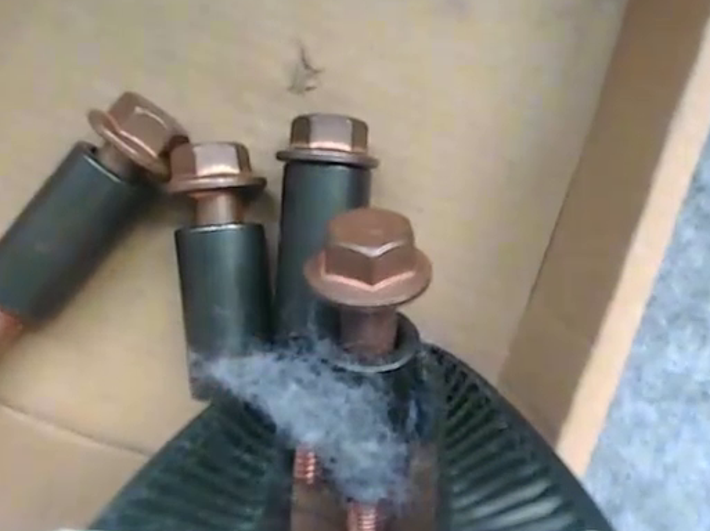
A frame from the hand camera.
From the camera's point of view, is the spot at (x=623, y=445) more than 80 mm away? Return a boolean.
true
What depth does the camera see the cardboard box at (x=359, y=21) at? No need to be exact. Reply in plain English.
It's roughly 133 mm from the lens.
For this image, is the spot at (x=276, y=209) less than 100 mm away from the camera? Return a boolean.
false
